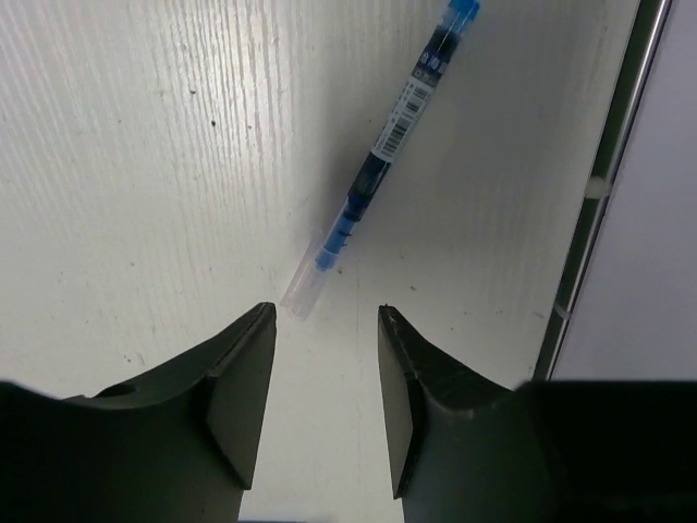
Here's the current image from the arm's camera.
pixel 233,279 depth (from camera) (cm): 20
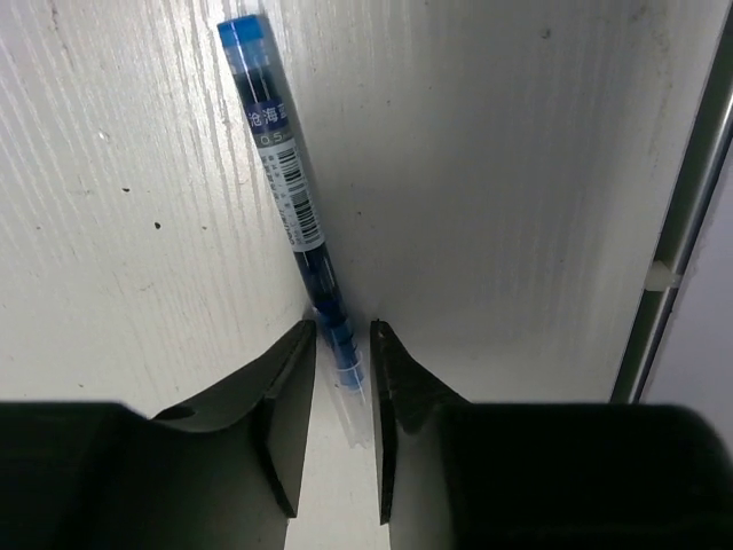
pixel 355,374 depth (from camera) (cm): 16
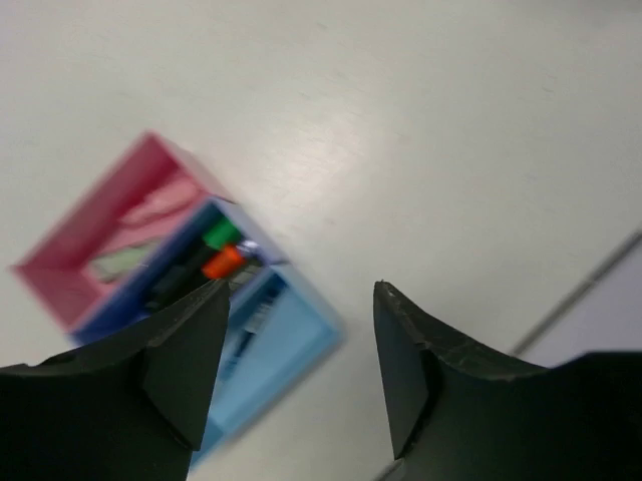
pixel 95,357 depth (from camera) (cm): 8
